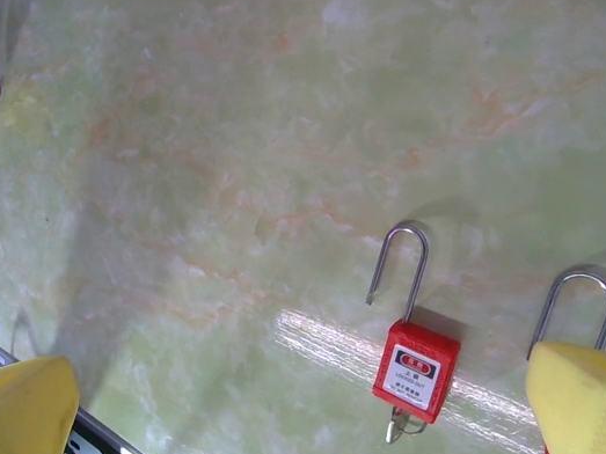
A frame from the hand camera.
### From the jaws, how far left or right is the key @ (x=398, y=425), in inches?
2.6 in to the right

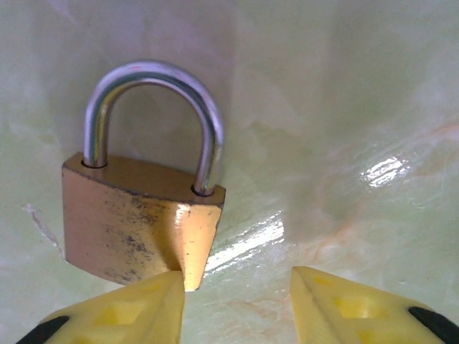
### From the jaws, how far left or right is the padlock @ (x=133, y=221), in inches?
1.2 in to the left

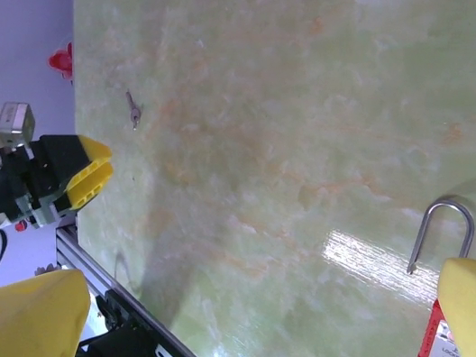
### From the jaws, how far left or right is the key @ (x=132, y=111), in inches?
6.2 in to the left

